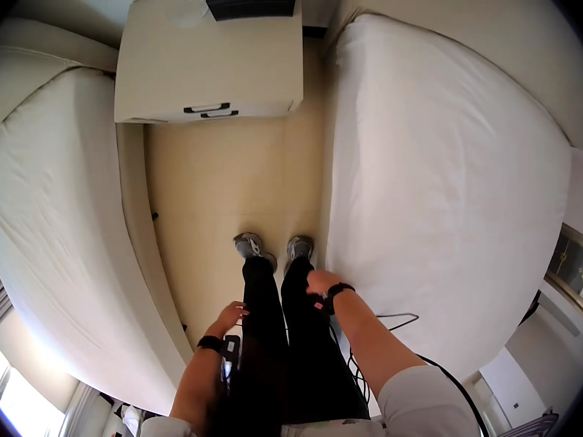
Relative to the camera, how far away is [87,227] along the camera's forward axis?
0.49 meters

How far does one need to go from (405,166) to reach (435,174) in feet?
0.29

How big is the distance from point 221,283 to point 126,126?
2.861ft

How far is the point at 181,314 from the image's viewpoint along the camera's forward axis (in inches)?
46.97

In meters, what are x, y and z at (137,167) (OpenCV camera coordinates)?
(-0.584, -0.193, 0.689)

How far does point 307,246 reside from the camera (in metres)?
0.98

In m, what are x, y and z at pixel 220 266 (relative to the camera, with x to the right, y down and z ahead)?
(-0.363, 0.248, 1.084)

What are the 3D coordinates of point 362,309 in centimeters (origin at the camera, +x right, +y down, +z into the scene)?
(14.1, 17.9, 40.2)

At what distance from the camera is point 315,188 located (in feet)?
3.29

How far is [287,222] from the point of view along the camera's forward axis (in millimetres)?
1031

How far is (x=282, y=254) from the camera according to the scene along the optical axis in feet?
3.45

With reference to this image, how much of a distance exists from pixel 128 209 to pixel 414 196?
0.92 metres

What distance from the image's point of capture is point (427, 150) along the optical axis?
42.0 cm

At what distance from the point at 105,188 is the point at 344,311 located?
2.564ft

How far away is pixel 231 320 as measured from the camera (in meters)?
0.51

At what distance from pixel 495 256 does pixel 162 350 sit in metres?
1.35

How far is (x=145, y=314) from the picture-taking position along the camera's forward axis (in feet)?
2.21
